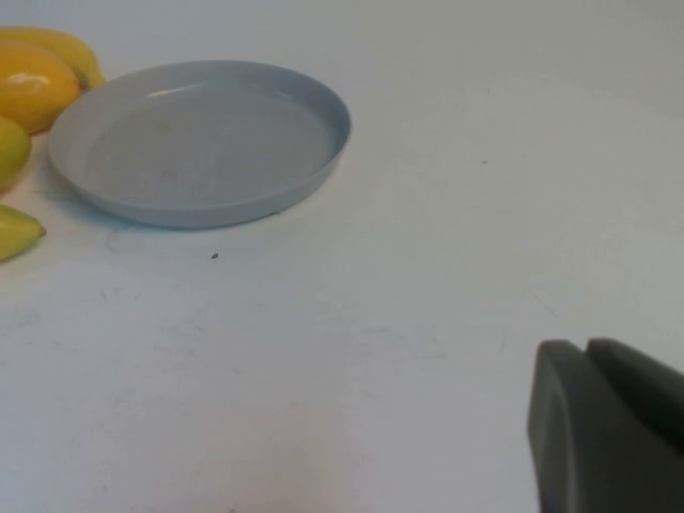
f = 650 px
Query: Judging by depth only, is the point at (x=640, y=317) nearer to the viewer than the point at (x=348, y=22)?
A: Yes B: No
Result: A
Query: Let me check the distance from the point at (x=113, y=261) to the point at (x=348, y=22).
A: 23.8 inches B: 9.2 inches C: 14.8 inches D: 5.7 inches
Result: C
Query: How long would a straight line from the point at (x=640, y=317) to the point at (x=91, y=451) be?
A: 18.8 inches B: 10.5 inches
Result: B
